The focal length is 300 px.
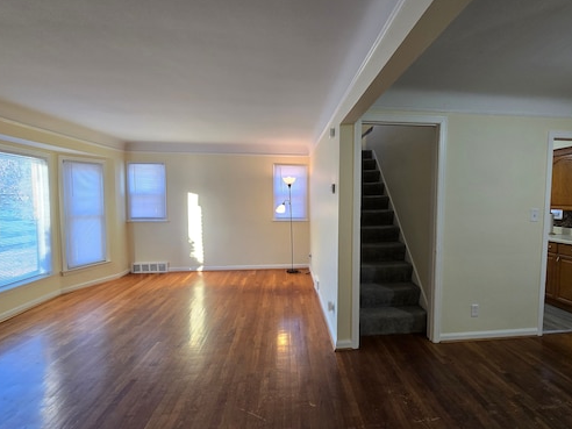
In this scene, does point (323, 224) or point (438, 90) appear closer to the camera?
point (438, 90)

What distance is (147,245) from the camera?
19.4 ft

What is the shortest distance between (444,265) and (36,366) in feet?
12.1

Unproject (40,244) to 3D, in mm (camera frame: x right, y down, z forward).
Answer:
(-3245, 406, 4403)

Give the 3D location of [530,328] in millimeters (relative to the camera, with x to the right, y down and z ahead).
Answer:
(2539, 1181, 2794)

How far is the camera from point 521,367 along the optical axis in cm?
228

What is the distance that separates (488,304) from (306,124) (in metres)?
3.03

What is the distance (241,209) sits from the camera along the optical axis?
5898mm

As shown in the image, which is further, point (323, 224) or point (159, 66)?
point (323, 224)

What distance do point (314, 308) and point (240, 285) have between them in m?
1.57

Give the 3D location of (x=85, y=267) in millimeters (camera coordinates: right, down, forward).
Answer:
(-3054, 830, 5005)

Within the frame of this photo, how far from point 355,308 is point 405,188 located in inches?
71.7

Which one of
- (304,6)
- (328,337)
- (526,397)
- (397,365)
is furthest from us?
(328,337)

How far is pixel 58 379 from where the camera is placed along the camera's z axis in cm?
254

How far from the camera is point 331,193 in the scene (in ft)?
10.1

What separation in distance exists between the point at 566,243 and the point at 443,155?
2.41m

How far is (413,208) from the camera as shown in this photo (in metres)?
3.46

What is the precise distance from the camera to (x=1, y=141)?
150 inches

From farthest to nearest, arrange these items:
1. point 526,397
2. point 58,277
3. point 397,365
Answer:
point 58,277, point 397,365, point 526,397

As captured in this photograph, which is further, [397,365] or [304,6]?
[397,365]

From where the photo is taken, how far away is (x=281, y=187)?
19.4 feet

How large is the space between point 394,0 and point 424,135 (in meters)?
2.24

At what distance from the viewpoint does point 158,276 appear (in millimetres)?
5637
